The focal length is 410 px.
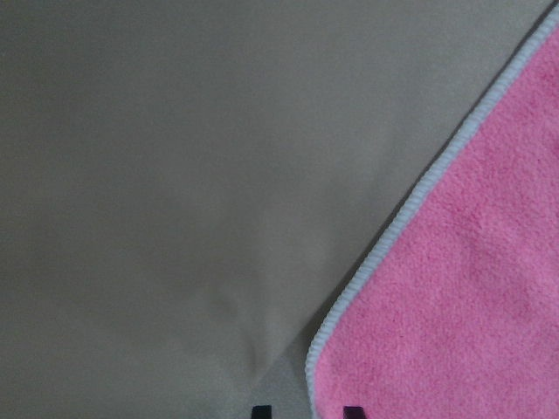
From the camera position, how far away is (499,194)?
17.2cm

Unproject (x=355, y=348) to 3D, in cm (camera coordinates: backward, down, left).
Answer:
(-17.3, 5.9, -3.3)

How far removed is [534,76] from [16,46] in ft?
0.68

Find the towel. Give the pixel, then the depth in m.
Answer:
[454,305], 0.174 m

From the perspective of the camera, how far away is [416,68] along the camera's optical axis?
0.17m

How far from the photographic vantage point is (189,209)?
16.6 centimetres

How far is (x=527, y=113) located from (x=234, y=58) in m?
0.12

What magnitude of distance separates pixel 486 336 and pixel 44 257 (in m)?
0.19

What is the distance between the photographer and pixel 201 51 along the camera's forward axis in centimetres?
16.0

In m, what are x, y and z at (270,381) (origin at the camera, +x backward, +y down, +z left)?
(-0.176, 0.074, 0.004)

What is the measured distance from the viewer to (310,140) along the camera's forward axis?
0.551 ft

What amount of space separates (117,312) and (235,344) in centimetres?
5.1

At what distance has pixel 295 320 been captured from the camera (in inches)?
6.87

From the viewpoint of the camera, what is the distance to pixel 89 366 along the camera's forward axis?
16.8 centimetres

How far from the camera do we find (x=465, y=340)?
0.578ft
